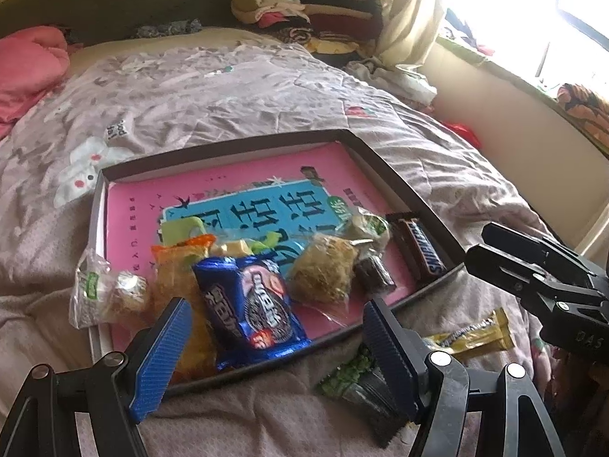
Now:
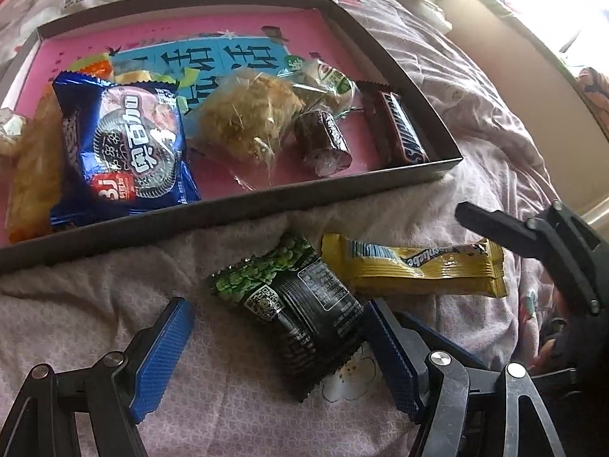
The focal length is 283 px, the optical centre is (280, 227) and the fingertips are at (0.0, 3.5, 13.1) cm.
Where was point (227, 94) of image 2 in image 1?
[310, 257]
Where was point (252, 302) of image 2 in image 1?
[347, 394]
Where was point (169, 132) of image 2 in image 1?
[281, 294]
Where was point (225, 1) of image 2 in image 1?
[264, 146]
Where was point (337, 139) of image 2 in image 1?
[387, 277]
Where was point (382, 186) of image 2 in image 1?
[416, 298]
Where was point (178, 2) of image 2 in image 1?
[226, 150]
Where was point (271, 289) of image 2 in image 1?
[358, 385]
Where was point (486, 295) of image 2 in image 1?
[499, 350]
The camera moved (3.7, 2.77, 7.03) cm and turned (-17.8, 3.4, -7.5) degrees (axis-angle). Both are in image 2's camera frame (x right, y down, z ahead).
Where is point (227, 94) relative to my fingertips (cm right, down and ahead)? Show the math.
Match in image 1: (310, 257)
Lens distortion: too large to triangulate
Depth by eye ~ 12.5 cm
Right of the camera ~ -2.6 cm
Down from the camera ~ -6.5 cm
From the fingertips = (right, down, depth) - fingertips = (-2.6, -6.5, 12.5) - (0.0, 3.5, 13.1) = (-2.6, -10.0, -0.6) cm
Would closing now pinch that exact spot? no
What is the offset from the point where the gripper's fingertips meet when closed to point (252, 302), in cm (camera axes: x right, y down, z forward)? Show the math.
Match in image 1: (347, 394)
Lens distortion: too large to triangulate
Depth by eye ~ 11.3 cm
Right of the camera = (x - centre x) * depth / focal length = (252 - 280) * 11.3 / 283 = -1.1 cm
Down from the camera = (y - centre y) * depth / focal length = (302 - 227) * 11.3 / 283 = 3.0 cm
From the fingertips = (right, down, depth) - fingertips = (-1.1, 3.0, 11.3) - (0.0, 3.5, 13.1) = (-1.1, -0.5, -1.8) cm
Would closing now pinch that exact spot? yes
